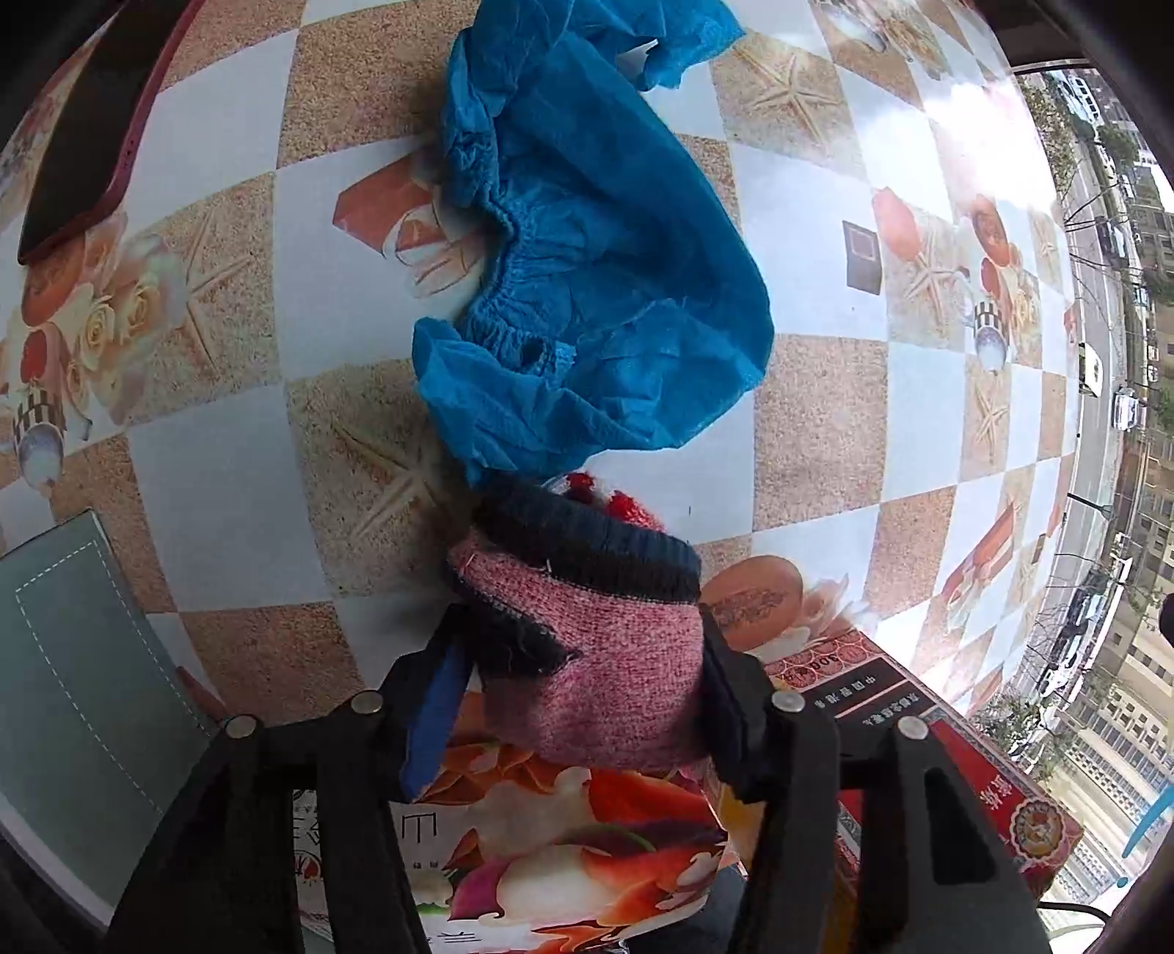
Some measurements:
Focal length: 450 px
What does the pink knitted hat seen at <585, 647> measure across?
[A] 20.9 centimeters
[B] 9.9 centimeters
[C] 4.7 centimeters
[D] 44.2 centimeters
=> [C] 4.7 centimeters
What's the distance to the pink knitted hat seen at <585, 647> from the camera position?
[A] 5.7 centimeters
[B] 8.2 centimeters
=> [B] 8.2 centimeters
